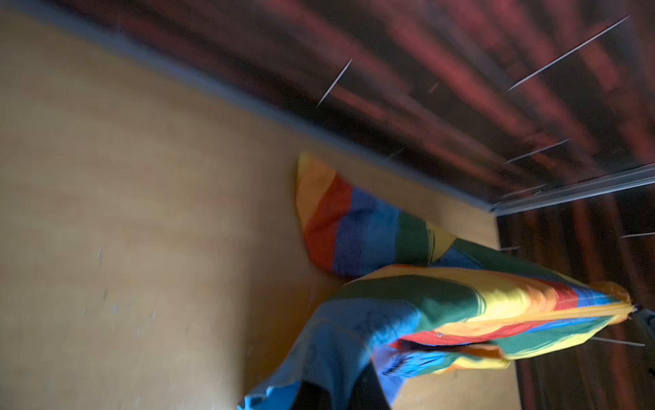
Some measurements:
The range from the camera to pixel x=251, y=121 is 41cm.
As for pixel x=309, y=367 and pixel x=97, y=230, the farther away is pixel x=97, y=230.
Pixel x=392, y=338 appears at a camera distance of 11cm.
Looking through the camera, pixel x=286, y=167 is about 42cm away.
